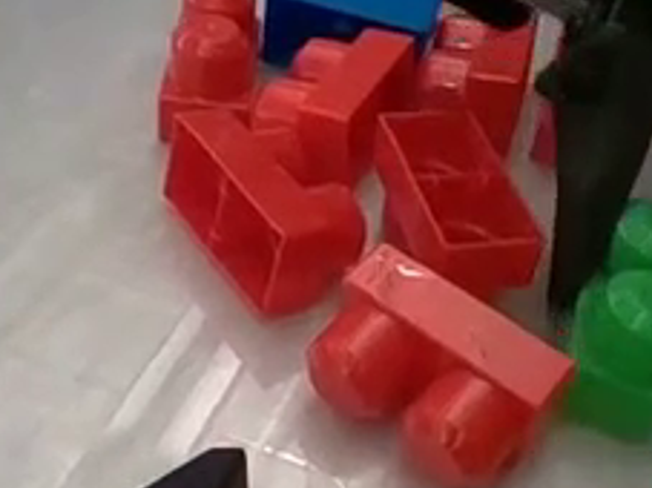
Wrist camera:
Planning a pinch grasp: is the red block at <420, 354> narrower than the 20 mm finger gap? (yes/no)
no
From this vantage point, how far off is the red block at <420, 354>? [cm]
24.1 cm
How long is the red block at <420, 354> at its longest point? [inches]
2.4 in
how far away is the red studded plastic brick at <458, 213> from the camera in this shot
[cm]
27.1 cm
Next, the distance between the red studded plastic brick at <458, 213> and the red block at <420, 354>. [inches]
2.1 in
